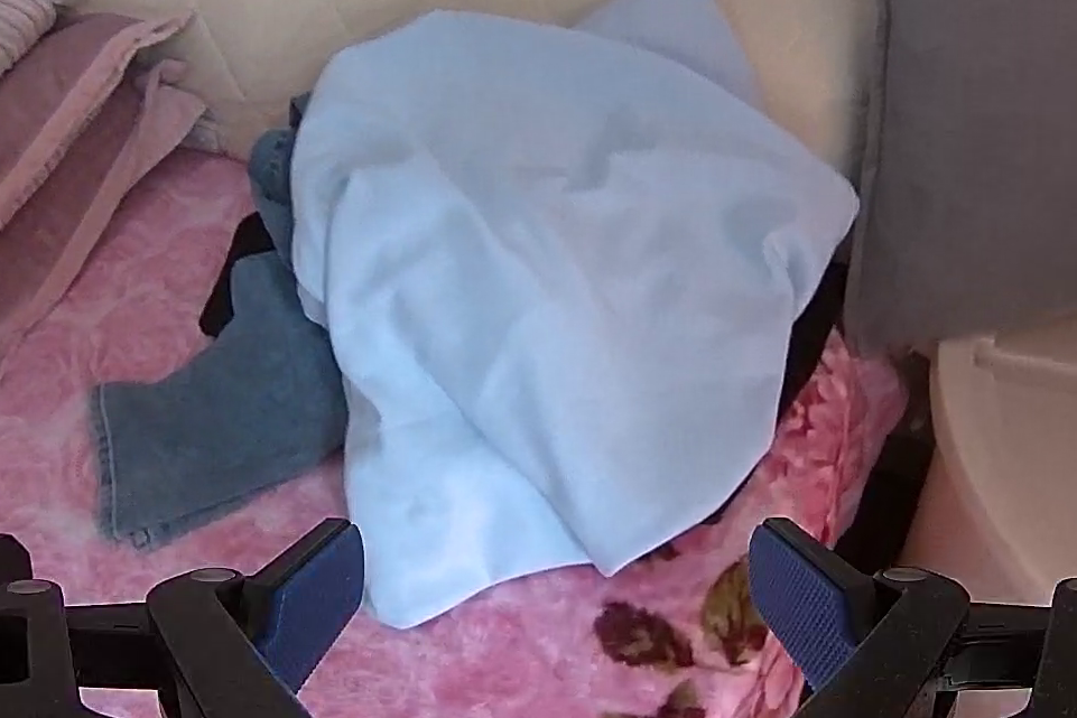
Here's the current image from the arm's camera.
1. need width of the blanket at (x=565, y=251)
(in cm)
Close to 34.2 centimeters.
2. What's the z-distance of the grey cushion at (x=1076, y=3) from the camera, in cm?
45.3 centimeters, roughly.
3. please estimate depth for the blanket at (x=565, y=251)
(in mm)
494 millimeters or so.
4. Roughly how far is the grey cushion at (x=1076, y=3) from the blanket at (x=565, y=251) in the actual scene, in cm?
~38.9 centimeters
